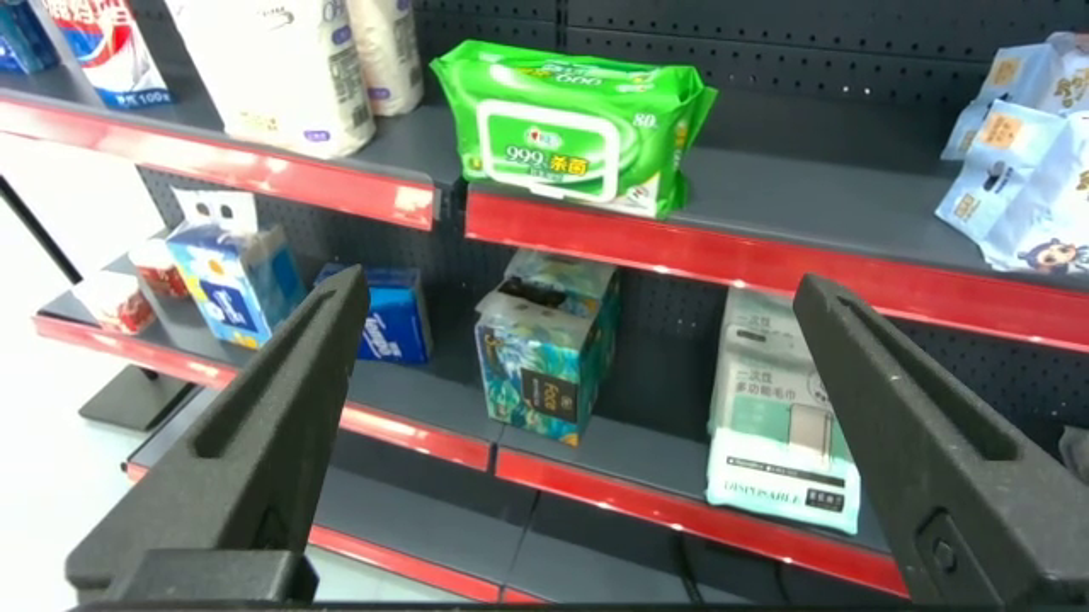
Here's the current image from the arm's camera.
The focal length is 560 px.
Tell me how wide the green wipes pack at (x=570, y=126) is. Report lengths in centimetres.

roughly 11.5 centimetres

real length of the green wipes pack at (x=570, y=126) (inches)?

roughly 7.9 inches

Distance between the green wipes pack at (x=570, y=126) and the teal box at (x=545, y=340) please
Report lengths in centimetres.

roughly 32.1 centimetres

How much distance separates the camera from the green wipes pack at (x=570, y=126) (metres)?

roughly 0.433 metres

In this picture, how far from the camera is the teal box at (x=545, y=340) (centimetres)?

roughly 69.9 centimetres

